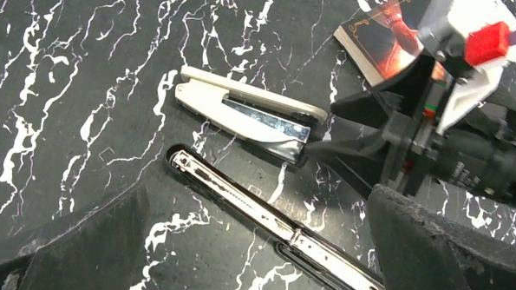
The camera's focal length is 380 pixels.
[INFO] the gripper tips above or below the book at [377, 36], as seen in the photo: below
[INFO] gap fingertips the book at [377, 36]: 34.0 cm
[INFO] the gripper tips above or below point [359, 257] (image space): above
